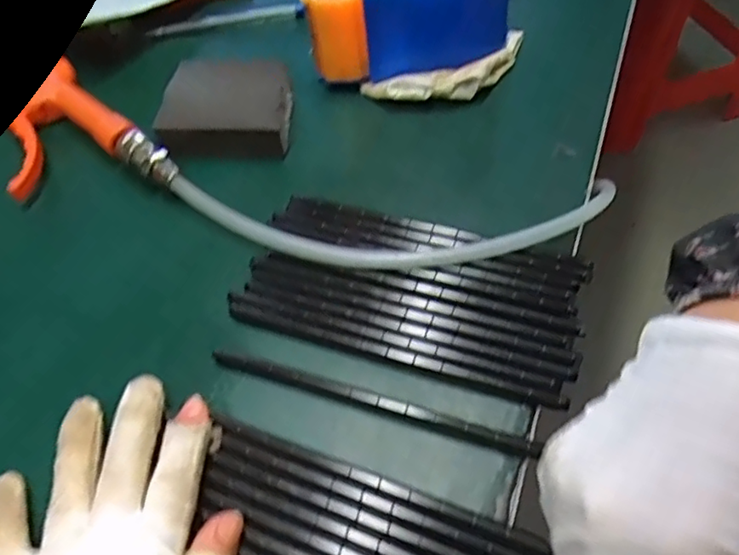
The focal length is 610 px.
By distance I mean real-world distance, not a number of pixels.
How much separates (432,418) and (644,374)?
0.101 m

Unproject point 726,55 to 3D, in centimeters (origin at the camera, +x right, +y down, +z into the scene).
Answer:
(98.9, -61.4, 169.6)

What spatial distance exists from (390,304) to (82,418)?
155 mm

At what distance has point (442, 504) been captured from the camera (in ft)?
0.850

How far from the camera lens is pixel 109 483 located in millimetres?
254

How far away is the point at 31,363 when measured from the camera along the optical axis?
12.95 inches

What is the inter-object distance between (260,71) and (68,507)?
28.6 centimetres

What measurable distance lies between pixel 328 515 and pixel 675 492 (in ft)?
0.464

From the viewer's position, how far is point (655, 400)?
0.195 m

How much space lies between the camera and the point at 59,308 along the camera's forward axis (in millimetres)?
350

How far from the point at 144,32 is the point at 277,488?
38.5cm

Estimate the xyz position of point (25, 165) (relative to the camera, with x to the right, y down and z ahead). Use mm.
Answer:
(-216, -70, 384)

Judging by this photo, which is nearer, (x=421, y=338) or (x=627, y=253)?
(x=421, y=338)

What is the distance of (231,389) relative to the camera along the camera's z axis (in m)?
0.302

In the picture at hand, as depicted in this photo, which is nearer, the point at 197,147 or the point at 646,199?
the point at 197,147

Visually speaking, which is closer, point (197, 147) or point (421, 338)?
point (421, 338)

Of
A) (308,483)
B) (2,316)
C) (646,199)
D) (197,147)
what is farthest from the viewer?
(646,199)

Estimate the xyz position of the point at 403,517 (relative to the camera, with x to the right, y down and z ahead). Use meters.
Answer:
(0.014, 0.100, 0.256)

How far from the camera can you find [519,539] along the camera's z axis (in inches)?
9.79

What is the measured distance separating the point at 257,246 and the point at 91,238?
11.0 cm

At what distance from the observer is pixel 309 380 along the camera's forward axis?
0.297m

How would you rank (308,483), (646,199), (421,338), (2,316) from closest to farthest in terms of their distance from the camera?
(308,483) → (421,338) → (2,316) → (646,199)

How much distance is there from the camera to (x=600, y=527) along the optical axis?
0.177m
